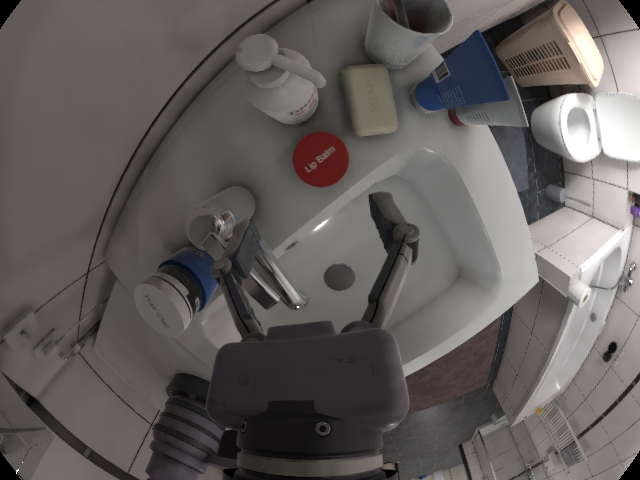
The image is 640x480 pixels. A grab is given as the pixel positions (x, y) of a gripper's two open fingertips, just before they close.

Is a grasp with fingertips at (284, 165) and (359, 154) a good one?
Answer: Yes

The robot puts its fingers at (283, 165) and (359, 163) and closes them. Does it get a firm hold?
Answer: Yes

